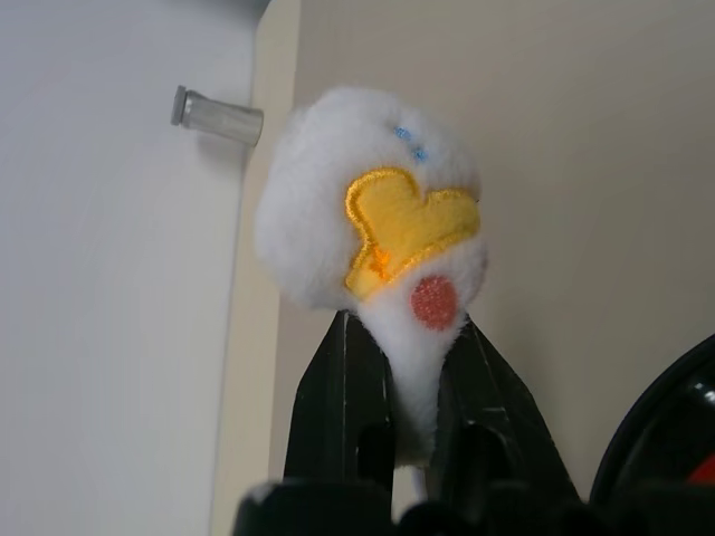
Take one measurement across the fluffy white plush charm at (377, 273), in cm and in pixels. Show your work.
Physical size ≈ 3.8 cm
Edges: (256, 238), (469, 301)
Size in the image = √((469 - 256)² + (301 - 238)²) = 222 px
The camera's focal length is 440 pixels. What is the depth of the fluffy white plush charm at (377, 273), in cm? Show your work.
Depth = focal length × physical size / size in the image = 440 × 3.8 / 222 = 7.5 cm
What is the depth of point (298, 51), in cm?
47.7
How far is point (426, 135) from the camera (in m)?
0.079
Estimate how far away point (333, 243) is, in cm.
7.2
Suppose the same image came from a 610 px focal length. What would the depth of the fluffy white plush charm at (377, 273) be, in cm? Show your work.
Depth = focal length × physical size / size in the image = 610 × 3.8 / 222 = 10.4 cm
